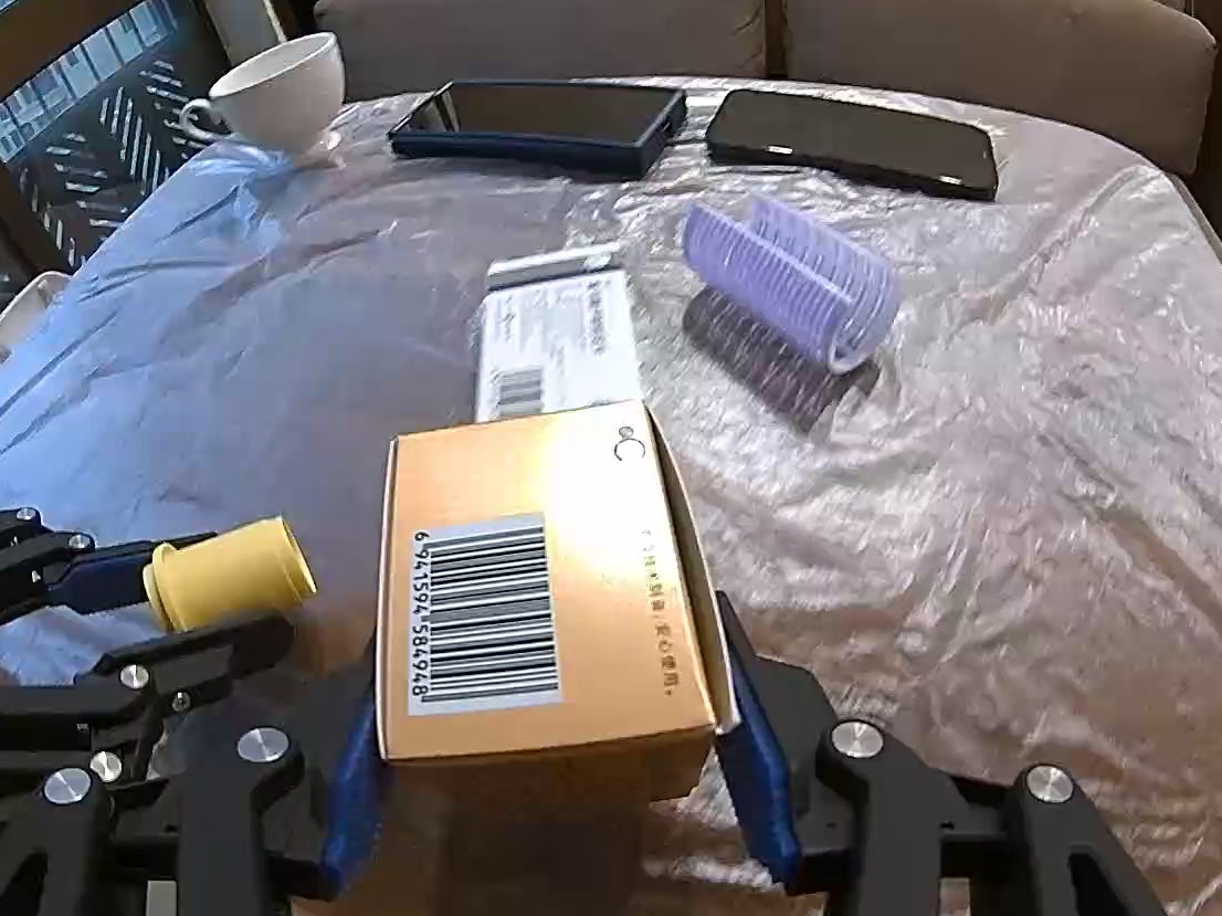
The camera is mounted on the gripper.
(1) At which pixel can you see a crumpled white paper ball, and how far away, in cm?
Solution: Can't see any crumpled white paper ball
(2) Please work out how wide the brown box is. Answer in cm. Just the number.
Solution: 4.8
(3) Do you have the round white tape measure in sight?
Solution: No
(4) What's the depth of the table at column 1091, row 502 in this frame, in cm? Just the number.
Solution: 16.2
